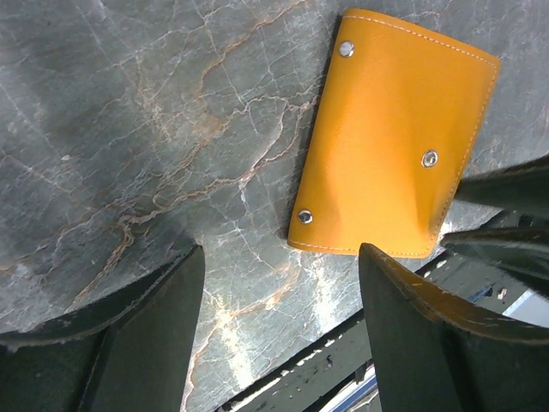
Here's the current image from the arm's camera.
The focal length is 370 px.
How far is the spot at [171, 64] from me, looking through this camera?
5.0 inches
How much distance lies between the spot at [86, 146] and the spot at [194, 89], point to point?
1.6 inches
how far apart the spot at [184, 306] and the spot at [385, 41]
5.0 inches
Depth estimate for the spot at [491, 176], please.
7.0 inches
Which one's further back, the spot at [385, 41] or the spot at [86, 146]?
the spot at [385, 41]
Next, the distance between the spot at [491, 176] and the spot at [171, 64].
6.0 inches
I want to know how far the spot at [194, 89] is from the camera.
5.2 inches
